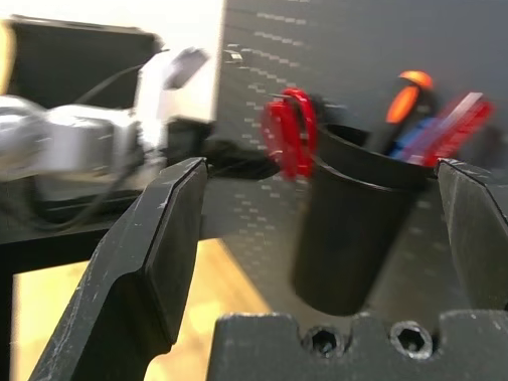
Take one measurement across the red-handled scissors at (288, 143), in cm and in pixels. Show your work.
Real size ≈ 9.0 cm
Opposite edges: (288, 88), (288, 177)
Apparent size = 177 − 88 = 89 px
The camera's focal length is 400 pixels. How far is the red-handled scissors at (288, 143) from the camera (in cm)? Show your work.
Distance = focal length × real size ÷ apparent size = 400 × 9.0 ÷ 89 = 40.4 cm
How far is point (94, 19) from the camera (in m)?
1.409
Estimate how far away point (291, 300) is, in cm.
48.2
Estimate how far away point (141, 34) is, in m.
1.357
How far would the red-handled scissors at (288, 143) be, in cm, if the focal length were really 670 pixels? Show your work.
Distance = focal length × real size ÷ apparent size = 670 × 9.0 ÷ 89 = 67.8 cm
